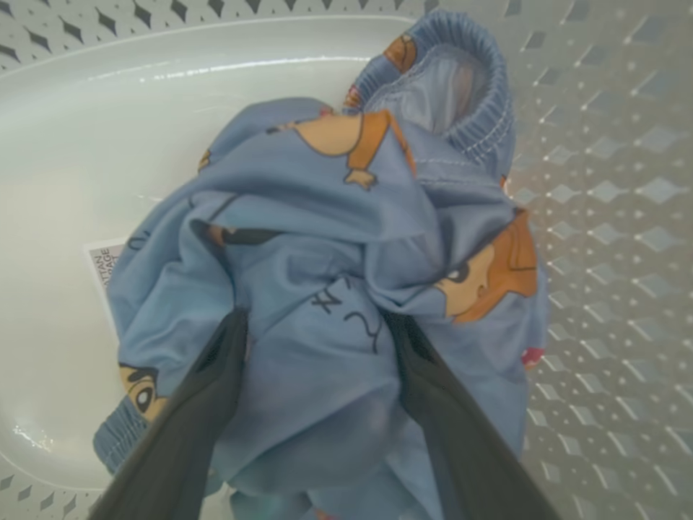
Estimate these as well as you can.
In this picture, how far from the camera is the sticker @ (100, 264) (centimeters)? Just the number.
11.2
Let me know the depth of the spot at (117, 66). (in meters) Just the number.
0.106
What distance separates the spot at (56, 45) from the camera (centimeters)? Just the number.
9.6
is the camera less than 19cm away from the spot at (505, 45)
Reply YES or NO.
YES
